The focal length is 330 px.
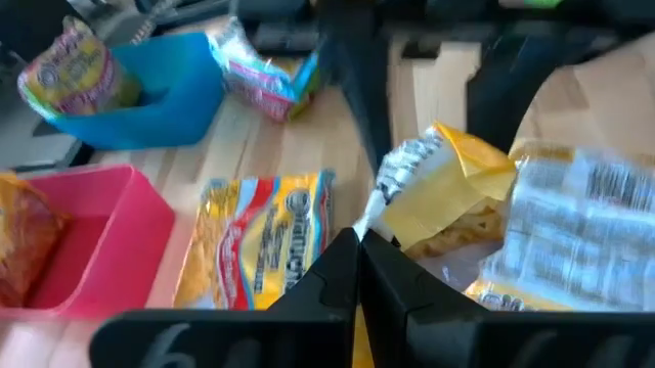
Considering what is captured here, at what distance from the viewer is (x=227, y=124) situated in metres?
0.38

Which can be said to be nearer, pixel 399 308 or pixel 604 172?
pixel 399 308

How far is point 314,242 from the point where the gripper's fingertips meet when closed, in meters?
0.13

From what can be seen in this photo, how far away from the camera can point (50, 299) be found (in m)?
0.31

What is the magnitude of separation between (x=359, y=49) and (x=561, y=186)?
151 millimetres

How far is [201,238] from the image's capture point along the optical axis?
0.25 m

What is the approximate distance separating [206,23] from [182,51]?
0.576 feet

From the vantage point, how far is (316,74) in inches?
13.17

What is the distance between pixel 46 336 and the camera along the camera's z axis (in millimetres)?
289

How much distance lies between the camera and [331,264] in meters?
0.08

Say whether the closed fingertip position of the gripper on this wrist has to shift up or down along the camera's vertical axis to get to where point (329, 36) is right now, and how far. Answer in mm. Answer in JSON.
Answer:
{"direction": "up", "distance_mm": 79}

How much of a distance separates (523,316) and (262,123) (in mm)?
352

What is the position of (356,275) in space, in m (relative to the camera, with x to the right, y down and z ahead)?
(0.006, 0.020, 0.074)

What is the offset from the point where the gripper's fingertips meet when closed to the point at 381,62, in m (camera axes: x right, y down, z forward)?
(0.011, -0.070, 0.027)

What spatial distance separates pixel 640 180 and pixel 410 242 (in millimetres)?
172

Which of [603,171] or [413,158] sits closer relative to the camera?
[413,158]

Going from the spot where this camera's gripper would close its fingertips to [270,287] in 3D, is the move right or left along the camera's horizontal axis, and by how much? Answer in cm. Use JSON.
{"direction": "left", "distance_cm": 5.0}

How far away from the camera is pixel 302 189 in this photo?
0.868ft

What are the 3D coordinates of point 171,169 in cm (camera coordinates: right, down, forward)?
(-17.6, -2.0, 36.6)

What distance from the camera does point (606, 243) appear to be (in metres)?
0.18

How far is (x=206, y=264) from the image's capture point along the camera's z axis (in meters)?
0.24

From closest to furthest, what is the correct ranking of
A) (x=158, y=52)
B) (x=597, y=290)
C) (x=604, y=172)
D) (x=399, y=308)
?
(x=399, y=308)
(x=597, y=290)
(x=604, y=172)
(x=158, y=52)

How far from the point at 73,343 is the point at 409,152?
1.084ft

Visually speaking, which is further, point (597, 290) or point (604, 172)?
point (604, 172)

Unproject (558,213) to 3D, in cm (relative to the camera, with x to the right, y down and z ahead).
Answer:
(13.2, 1.5, 19.0)

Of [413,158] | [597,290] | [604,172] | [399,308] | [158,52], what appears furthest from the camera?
[158,52]

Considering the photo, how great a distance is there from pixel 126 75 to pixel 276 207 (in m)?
0.33
